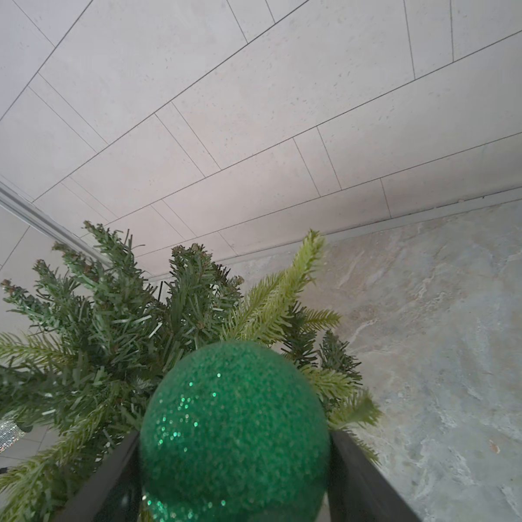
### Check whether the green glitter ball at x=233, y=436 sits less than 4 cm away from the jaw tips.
Yes

